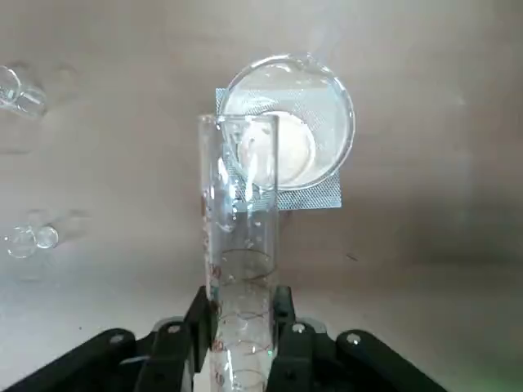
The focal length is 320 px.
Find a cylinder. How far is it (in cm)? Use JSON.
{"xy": [239, 144], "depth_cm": 11.1}
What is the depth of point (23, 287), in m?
0.44
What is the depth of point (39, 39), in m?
0.44
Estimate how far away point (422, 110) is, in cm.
47.1
